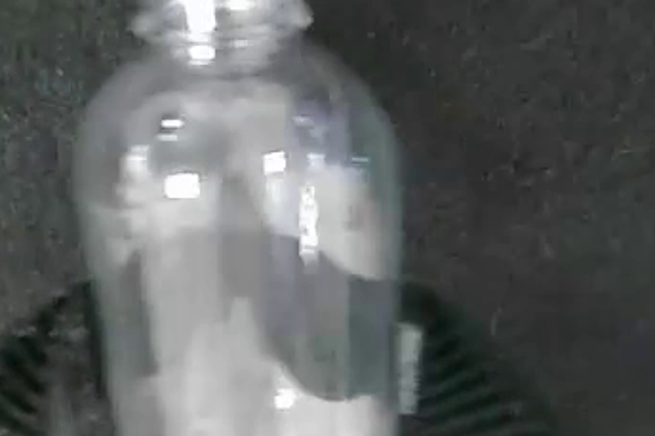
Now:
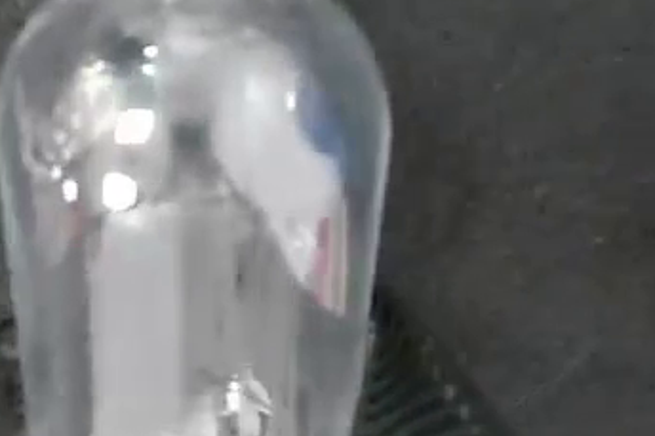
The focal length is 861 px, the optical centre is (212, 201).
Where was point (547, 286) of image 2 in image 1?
[440, 280]
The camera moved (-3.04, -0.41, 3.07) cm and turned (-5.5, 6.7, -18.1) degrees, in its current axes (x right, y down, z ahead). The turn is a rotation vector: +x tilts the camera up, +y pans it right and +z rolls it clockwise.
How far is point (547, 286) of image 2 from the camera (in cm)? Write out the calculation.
Same point in image 1: (440, 280)
Lens distortion: small
With the camera's turn undone = (440, 280) rotated by (5.5, -6.7, 18.1) degrees = (314, 247)
Parallax in x = 314 − 547 = -233 px
Pixels from centre = 314 − 212 = 102 px
Depth = (focal length × move right − pixels from centre × move ahead) / parallax = (861 × (-3.04) − 102 × 3.07) / (-233) = (-2617.44 − 313.14) / (-233) = -2930.58 / (-233) = 12.6 cm
